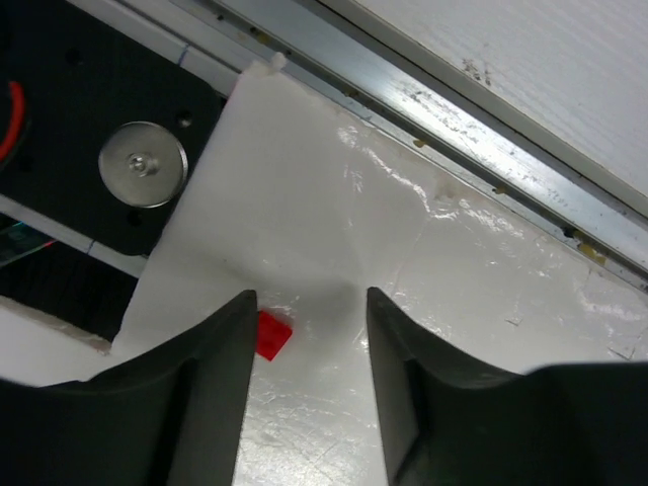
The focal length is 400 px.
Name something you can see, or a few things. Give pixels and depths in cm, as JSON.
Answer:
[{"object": "metal rail", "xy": [457, 116], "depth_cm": 17.3}, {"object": "glossy white sheet", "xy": [457, 303], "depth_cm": 16.9}]

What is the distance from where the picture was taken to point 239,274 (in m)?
0.16

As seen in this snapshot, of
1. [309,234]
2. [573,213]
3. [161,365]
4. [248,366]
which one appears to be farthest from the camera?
[573,213]

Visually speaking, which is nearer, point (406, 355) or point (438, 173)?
point (406, 355)

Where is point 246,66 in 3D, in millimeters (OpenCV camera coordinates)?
(-32, -72, 161)

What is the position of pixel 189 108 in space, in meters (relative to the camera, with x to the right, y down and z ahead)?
(-0.049, -0.049, 0.142)

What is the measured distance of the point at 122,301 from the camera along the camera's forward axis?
6.54 inches

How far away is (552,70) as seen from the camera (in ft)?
0.49

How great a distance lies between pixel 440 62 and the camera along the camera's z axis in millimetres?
152

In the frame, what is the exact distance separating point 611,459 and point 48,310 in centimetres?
19.4

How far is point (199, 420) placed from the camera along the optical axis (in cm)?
8.2

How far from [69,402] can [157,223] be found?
117 mm

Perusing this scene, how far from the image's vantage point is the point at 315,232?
0.519 feet

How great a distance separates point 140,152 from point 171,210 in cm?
2.3

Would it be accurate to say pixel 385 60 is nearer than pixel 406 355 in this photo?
No

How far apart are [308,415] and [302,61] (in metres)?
0.15

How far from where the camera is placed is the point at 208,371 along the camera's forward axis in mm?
87

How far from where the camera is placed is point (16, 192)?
0.14 m
